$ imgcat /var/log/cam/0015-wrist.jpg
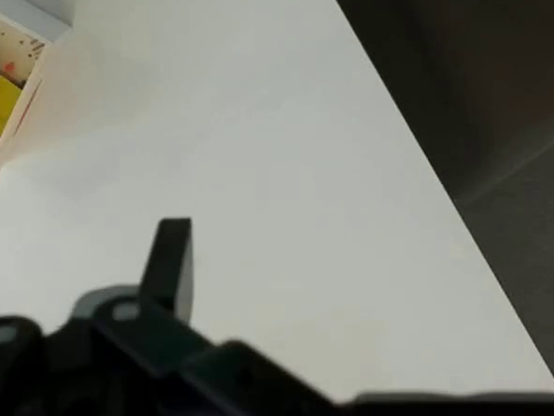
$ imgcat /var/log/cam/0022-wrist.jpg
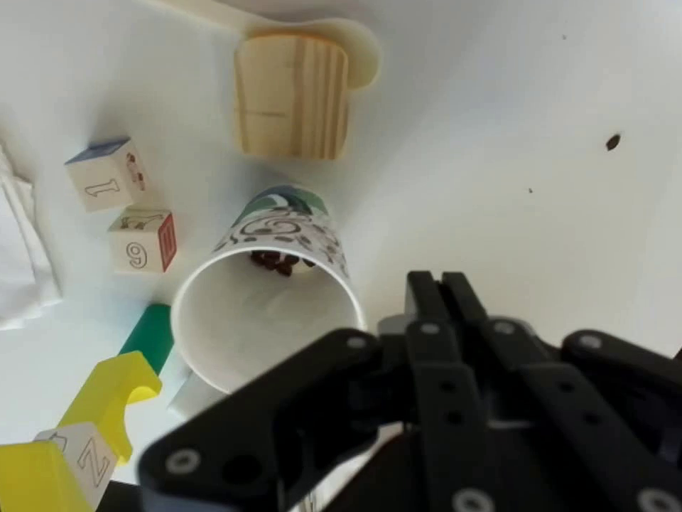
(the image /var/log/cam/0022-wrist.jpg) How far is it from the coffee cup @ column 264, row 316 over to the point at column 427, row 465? 0.236m
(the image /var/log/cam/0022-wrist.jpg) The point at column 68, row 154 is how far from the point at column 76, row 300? 0.109m
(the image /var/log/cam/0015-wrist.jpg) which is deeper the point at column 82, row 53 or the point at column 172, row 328 The point at column 82, row 53
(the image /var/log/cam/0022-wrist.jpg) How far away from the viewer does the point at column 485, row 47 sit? 0.286m
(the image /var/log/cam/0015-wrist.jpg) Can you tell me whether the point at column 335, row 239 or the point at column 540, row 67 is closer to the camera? The point at column 335, row 239
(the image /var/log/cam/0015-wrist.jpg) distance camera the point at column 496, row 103 1.368m
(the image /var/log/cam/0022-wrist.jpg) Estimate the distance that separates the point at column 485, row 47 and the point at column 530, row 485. 0.258m
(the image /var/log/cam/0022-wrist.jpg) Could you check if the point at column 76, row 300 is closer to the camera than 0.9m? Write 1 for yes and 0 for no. 1
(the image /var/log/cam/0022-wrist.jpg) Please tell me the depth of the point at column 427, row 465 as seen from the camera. 0.075m
